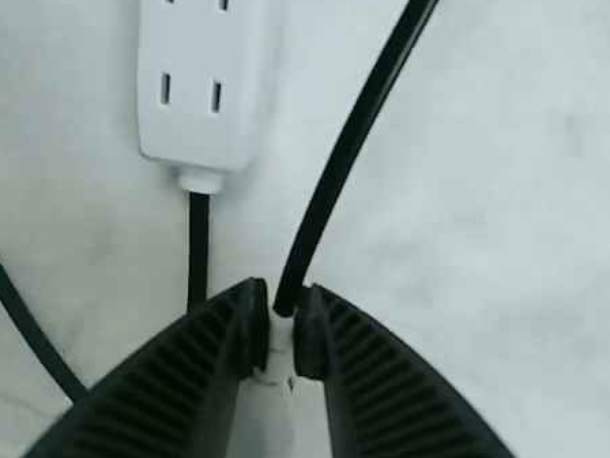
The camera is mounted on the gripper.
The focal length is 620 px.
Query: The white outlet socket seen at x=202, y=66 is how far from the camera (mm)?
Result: 149 mm.
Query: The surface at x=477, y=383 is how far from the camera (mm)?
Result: 172 mm.
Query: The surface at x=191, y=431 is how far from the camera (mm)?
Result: 91 mm.
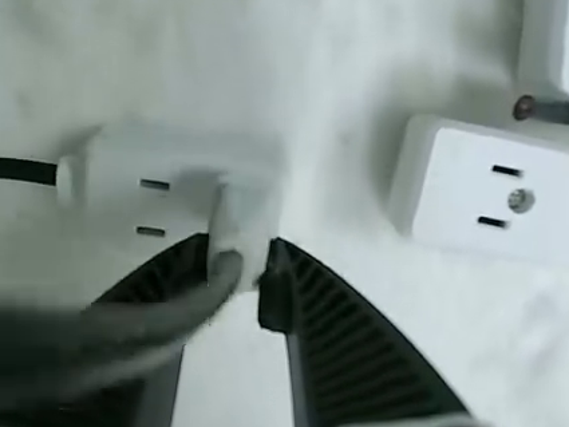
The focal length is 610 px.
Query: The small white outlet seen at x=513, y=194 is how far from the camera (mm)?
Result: 145 mm.
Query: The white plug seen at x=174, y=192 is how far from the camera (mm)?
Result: 149 mm.
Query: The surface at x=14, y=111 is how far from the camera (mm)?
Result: 146 mm.
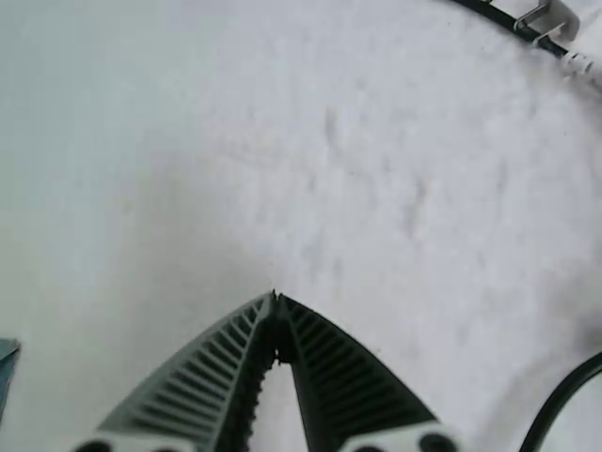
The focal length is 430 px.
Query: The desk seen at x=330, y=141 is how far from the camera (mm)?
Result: 178 mm.
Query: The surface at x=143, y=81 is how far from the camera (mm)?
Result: 210 mm.
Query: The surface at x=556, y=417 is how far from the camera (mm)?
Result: 136 mm.
